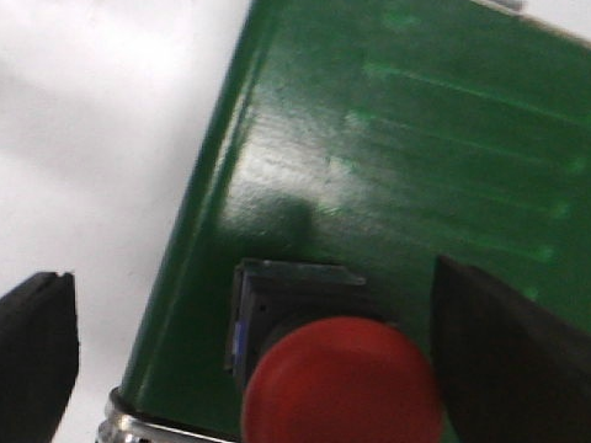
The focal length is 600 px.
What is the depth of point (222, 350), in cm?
18.5
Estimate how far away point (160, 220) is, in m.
0.246
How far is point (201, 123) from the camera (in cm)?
24.6
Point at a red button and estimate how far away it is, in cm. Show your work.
Pixel: (341, 417)
Endpoints: (244, 404), (440, 404)
Size in pixels = 440 − 244 = 196 px
Real size ≈ 3.6 cm
Distance = focal length × real size / size in pixels = 600 × 3.6 / 196 = 11.0 cm
